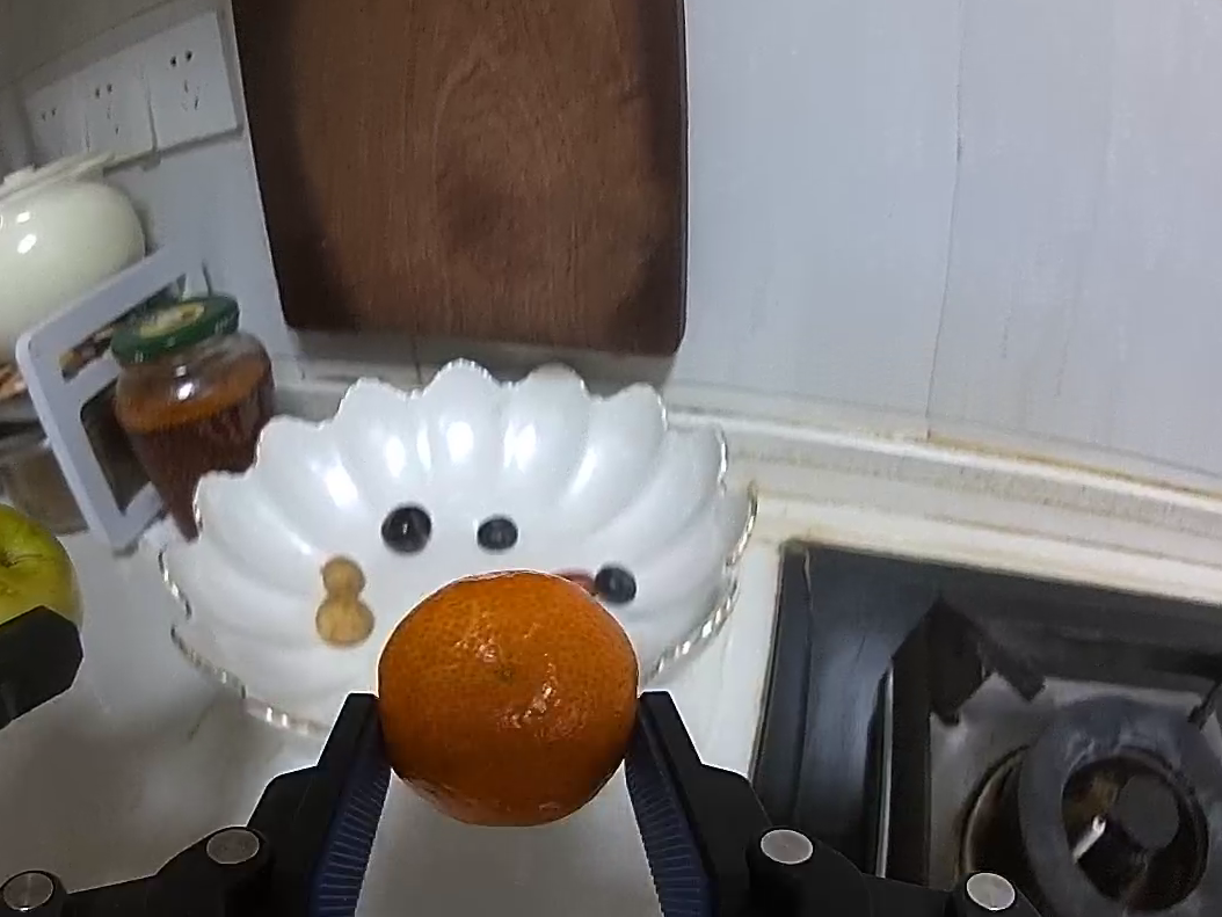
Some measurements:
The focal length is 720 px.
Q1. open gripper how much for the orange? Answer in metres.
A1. 0.041m

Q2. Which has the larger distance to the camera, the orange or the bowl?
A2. the bowl

